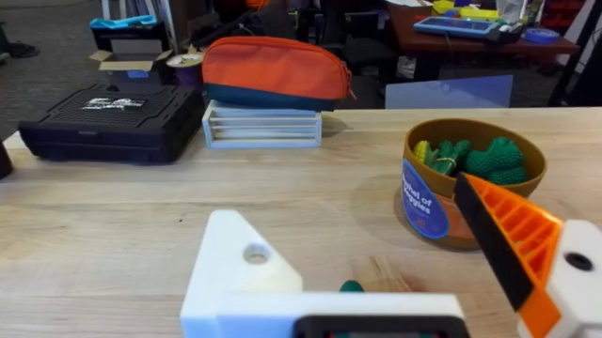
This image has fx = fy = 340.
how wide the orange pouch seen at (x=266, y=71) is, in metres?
The orange pouch seen at (x=266, y=71): about 0.103 m.
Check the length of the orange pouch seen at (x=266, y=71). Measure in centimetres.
Looks like 23.0 cm.
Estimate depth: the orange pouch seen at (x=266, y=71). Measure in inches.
Around 20.6 in.
